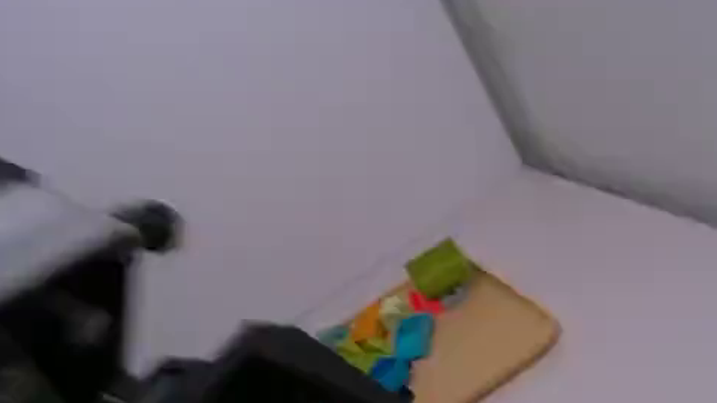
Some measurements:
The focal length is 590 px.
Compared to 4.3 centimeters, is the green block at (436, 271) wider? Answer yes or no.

Yes.

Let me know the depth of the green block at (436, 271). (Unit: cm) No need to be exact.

About 65 centimeters.

